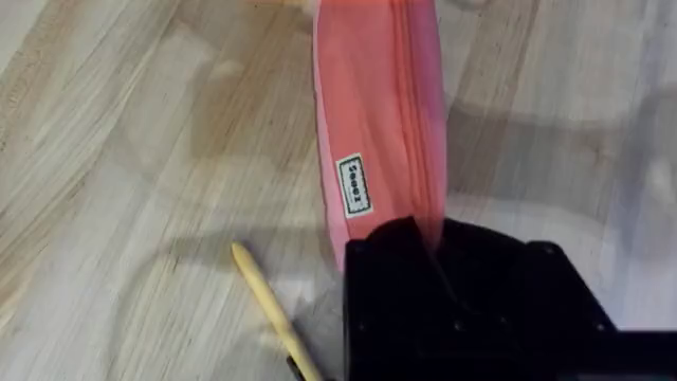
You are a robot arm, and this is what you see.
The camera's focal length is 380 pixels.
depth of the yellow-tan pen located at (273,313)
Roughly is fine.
25 cm
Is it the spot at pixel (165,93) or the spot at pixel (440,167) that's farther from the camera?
the spot at pixel (165,93)
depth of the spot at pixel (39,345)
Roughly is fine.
24 cm
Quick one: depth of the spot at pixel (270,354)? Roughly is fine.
25 cm
